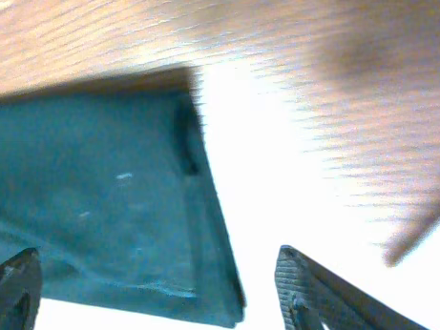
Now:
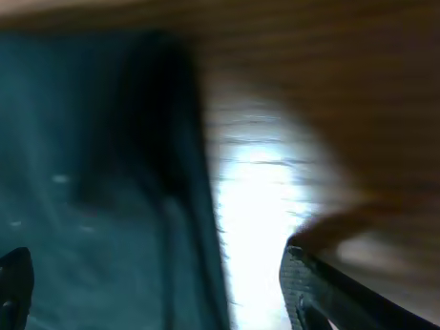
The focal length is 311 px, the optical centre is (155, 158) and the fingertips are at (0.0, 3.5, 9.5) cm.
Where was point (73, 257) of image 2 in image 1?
[130, 227]
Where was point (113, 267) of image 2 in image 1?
[158, 227]
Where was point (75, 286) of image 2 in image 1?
[132, 246]
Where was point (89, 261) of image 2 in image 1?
[141, 227]
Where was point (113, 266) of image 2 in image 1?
[157, 227]
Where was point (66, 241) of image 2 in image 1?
[125, 217]
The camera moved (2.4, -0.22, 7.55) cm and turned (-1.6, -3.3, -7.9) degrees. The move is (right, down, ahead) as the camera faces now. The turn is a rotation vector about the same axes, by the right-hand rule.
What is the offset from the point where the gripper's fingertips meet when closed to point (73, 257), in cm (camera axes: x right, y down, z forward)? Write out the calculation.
Same point in image 1: (130, 227)
Lens distortion: small
Corrected for the turn = (130, 227) rotated by (1.6, 3.3, 7.9) degrees = (139, 215)
Parallax in x = 139 − 73 = 66 px
Pixels from centre = 139 − 155 = -16 px
Depth = (focal length × move right − pixels from centre × move ahead) / parallax = (311 × 2.4 − (-16) × 7.55) / 66 = (746.4 − (-120.8)) / 66 = 867.2 / 66 = 13.1 cm
Right of the camera = (x − centre x) × depth / focal length = (73 − 155) × 13.1 / 311 = -3.5 cm
Down from the camera = (y − centre y) × depth / focal length = (257 − 158) × 13.1 / 311 = 4.2 cm
From the fingertips = (right, down, depth) − fingertips = (-3.5, 4.2, 13.1) − (0.0, 3.5, 9.5) = (-3.5, 0.7, 3.6) cm
Between the fingers? no
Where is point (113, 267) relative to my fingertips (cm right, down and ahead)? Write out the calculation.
Same point in image 1: (158, 227)
Lens distortion: small
Corrected for the turn = (158, 227) rotated by (1.6, 3.3, 7.9) degrees = (167, 219)
Parallax in x = 167 − 113 = 54 px
Pixels from centre = 167 − 155 = 12 px
Depth = (focal length × move right − pixels from centre × move ahead) / parallax = (311 × 2.4 − 12 × 7.55) / 54 = (746.4 − 90.6) / 54 = 655.8 / 54 = 12.1 cm
Right of the camera = (x − centre x) × depth / focal length = (113 − 155) × 12.1 / 311 = -1.6 cm
Down from the camera = (y − centre y) × depth / focal length = (267 − 158) × 12.1 / 311 = 4.2 cm
From the fingertips = (right, down, depth) − fingertips = (-1.6, 4.2, 12.1) − (0.0, 3.5, 9.5) = (-1.6, 0.7, 2.6) cm
Between the fingers? no
